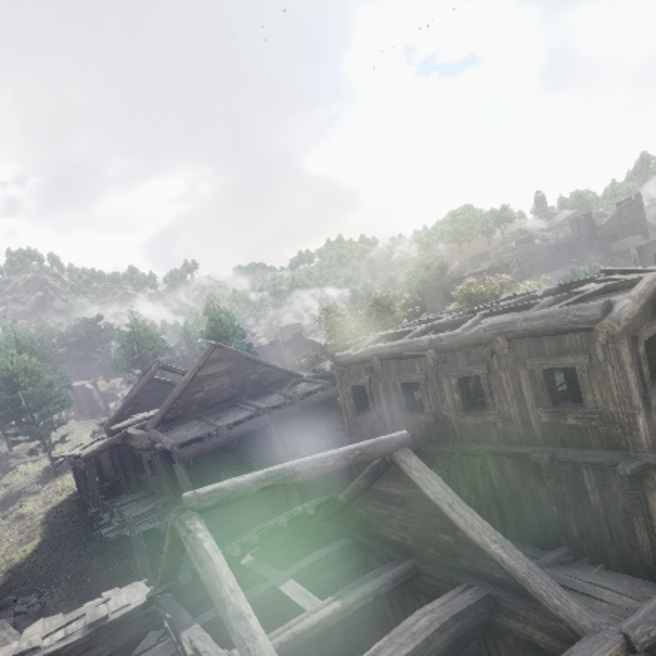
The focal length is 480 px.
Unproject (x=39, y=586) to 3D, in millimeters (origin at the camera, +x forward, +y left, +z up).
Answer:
(20287, 12932, -11699)

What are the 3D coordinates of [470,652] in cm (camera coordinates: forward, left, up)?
(975, -317, -722)

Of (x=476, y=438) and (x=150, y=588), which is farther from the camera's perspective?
(x=150, y=588)

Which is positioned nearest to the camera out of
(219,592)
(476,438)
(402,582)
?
(219,592)

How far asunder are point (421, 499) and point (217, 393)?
15282 mm

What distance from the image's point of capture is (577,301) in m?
10.8

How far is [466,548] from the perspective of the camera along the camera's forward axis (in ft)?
29.4

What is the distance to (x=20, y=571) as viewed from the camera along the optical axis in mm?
21940

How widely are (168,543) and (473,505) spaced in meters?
7.76

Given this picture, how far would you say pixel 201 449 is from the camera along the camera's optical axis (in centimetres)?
1968

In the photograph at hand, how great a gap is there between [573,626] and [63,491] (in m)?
32.1

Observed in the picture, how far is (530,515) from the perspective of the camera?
1084 cm

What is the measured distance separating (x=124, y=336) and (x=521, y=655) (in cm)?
4593

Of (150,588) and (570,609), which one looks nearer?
(570,609)

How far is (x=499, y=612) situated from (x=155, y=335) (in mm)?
44671

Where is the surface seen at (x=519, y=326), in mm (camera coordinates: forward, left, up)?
(10219, -4120, -42)

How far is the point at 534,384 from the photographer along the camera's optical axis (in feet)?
33.5

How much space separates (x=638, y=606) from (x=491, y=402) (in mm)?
4848

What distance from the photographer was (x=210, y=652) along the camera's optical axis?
27.5 ft

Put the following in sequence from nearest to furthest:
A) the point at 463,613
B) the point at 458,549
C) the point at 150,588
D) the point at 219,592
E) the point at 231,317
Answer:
1. the point at 219,592
2. the point at 463,613
3. the point at 458,549
4. the point at 150,588
5. the point at 231,317

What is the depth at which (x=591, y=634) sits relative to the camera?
6.77 metres

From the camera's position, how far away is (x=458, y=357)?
38.8 feet

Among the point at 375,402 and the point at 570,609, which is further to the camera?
the point at 375,402
